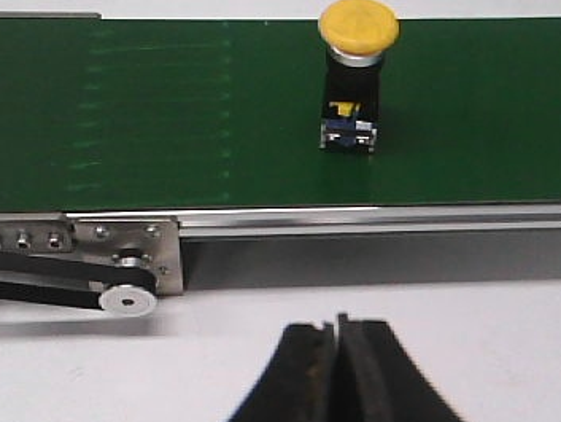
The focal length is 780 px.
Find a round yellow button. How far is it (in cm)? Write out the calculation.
Location: (356, 26)
Endpoints: (318, 26), (398, 26)
Span in the image = 398 - 318 = 80 px
Actual span ≈ 3.7 cm
Distance from the camera = focal length * actual span / span in the image = 780 * 3.7 / 80 = 36.1 cm
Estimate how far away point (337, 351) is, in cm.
11.6
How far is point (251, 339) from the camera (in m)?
0.417
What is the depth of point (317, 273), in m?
0.448
